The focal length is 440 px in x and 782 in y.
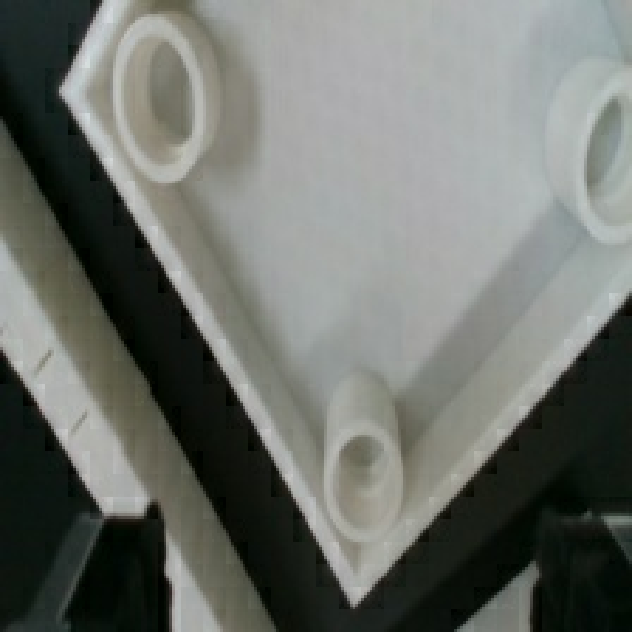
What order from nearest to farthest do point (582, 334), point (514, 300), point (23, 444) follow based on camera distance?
point (582, 334)
point (514, 300)
point (23, 444)

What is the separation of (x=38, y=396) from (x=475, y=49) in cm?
18.5

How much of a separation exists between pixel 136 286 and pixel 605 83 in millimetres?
180

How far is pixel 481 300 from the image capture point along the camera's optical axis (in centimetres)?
18.2

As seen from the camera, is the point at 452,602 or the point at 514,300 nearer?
the point at 514,300

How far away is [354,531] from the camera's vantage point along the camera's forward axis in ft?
0.58

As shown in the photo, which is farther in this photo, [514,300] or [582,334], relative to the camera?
[514,300]

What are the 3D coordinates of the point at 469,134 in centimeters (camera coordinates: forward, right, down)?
(17.0, 5.7, -3.8)

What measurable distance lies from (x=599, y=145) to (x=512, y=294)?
0.142ft

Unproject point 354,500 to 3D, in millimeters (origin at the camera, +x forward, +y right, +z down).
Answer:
(187, 14, 45)

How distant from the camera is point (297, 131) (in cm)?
17.2

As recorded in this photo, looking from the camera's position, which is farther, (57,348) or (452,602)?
(452,602)

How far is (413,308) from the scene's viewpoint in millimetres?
184

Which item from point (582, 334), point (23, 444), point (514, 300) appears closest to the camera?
point (582, 334)

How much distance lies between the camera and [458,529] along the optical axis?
0.682ft

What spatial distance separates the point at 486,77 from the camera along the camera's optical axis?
0.543 feet

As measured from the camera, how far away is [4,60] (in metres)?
0.17

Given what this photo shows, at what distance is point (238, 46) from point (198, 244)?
0.04 m

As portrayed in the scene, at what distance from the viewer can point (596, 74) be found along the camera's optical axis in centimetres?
14.8

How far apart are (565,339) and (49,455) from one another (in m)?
0.22

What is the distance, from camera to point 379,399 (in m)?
0.18

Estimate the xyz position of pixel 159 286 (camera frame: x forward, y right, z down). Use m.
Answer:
(0.191, -0.069, -0.006)

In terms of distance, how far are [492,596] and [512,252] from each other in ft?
0.32
